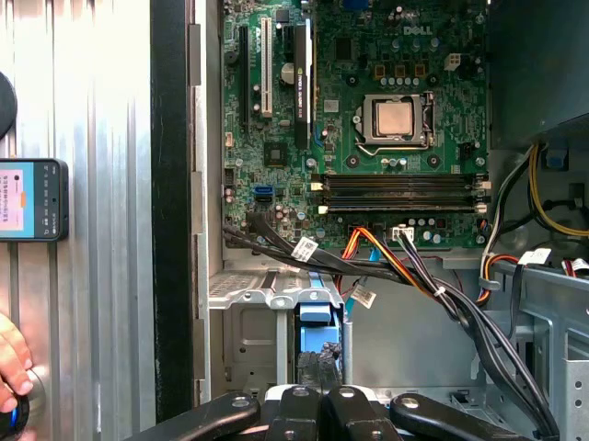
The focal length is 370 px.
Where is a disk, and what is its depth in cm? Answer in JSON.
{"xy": [315, 312], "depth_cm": 19.2}
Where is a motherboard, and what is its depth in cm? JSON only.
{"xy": [368, 101], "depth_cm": 33.2}
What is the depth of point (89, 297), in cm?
35.7
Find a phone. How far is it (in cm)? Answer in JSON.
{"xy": [32, 199], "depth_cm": 34.3}
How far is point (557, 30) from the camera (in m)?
0.26
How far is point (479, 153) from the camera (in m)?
0.34
